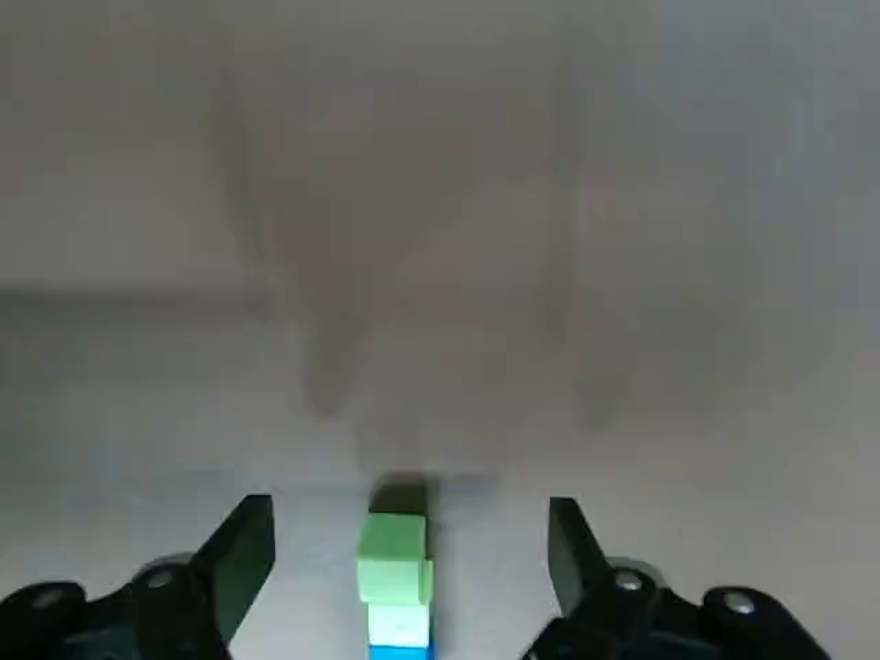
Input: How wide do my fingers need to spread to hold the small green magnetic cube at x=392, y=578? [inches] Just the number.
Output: 0.8
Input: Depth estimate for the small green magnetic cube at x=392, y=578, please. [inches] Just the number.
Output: 6.3
